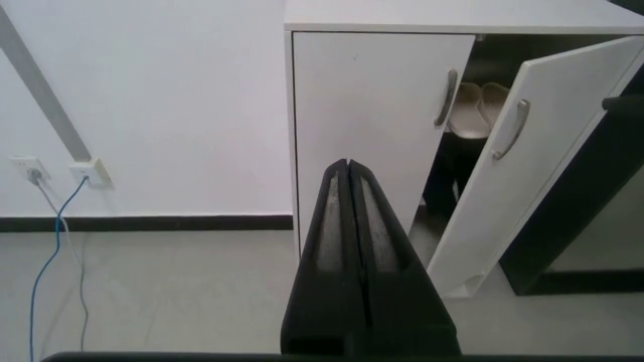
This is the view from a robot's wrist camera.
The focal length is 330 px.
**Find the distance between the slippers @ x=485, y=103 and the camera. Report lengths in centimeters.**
Roughly 74.0 centimeters.

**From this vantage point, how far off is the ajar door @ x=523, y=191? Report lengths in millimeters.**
Roughly 701 millimeters.

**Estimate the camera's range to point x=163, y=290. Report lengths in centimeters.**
Roughly 108.9 centimeters.

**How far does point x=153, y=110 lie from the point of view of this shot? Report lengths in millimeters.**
Roughly 895 millimeters.

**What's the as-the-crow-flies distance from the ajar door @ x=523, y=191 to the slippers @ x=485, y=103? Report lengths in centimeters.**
Roughly 21.2 centimeters.

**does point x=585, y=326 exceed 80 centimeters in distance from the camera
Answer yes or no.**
Yes.

